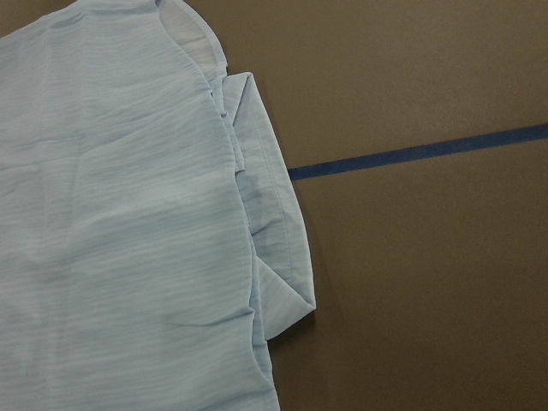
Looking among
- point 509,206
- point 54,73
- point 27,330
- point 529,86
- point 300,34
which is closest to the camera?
point 509,206

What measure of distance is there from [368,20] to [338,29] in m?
0.02

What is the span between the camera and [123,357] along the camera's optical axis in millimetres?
267

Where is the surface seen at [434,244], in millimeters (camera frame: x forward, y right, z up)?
(238, 96, -24)

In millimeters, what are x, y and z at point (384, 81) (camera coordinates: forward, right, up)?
(292, 80, 90)

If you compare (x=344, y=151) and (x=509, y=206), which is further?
(x=344, y=151)

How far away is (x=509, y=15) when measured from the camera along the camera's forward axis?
11.18 inches

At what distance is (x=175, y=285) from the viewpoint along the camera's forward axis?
276mm

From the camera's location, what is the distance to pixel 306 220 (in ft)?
0.88

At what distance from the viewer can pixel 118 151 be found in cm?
33.9

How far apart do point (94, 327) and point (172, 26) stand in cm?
28.1

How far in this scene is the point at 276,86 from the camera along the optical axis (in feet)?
1.05

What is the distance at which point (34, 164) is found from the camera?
0.36 meters

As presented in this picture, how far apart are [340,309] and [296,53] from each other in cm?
20.9

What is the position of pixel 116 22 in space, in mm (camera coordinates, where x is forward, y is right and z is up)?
(411, -165, 189)

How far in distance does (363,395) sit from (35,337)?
23.8 cm

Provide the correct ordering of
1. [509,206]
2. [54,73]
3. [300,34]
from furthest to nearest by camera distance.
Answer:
[54,73] → [300,34] → [509,206]

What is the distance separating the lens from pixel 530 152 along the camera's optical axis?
24.3cm

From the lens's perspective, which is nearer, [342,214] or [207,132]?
[342,214]

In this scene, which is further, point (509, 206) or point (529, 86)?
point (529, 86)

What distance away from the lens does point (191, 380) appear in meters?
0.25

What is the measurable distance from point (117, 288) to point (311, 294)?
14.3 centimetres

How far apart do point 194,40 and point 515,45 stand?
26.3 centimetres
